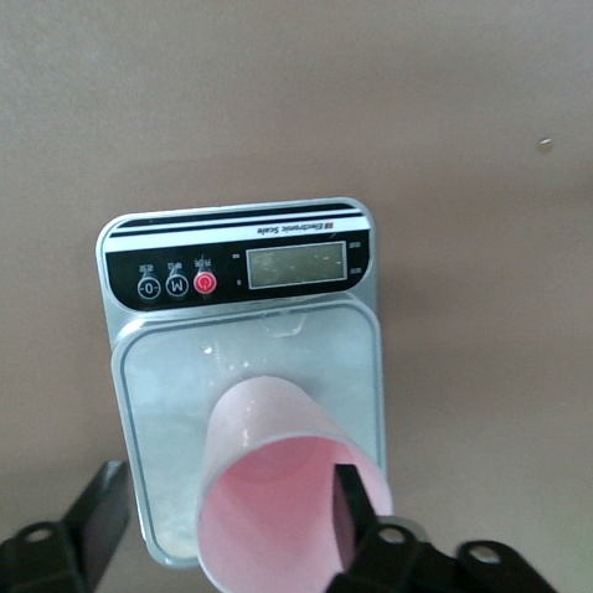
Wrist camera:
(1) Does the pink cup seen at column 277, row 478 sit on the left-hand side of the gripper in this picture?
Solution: no
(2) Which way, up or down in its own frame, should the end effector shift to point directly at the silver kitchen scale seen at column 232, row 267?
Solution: up
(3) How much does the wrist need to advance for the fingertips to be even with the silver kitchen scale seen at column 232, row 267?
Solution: 0.095 metres
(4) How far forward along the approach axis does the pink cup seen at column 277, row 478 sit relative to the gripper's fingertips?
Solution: 0.096 metres
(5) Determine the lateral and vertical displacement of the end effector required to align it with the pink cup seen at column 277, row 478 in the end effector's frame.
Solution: right: 0.019 metres and down: 0.042 metres
